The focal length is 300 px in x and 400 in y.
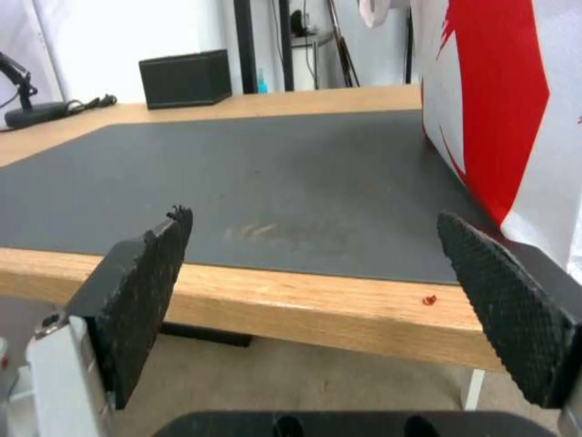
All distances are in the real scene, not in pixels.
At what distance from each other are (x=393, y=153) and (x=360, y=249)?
0.581ft

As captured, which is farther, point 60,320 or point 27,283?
point 27,283

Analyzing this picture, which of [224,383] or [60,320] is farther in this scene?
[224,383]

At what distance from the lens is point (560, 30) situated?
13.2 cm

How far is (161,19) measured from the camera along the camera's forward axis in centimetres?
84.3

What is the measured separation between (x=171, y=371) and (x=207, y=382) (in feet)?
0.548

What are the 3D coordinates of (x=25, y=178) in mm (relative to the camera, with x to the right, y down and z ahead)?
(-407, -43, 446)

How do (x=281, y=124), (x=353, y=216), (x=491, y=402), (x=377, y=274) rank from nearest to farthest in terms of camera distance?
(x=377, y=274), (x=353, y=216), (x=281, y=124), (x=491, y=402)

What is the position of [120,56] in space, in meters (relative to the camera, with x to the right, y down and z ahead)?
(-0.536, -0.375, 0.914)

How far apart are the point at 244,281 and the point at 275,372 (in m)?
0.987

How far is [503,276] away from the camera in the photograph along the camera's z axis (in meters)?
0.086

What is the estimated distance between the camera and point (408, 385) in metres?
1.036

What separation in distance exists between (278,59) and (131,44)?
29.28 inches

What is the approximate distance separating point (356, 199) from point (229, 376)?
100.0cm

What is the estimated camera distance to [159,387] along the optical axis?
1111 mm

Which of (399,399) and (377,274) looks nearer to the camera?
(377,274)

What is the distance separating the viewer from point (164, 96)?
779mm

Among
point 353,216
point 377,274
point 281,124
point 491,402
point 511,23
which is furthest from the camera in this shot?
point 491,402

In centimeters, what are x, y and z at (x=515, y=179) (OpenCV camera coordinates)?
(12.9, -1.6, 17.0)

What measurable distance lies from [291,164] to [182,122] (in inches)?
13.74

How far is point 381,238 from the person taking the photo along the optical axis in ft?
0.757

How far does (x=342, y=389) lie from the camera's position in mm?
1041

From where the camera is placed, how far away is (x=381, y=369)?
108.6 centimetres
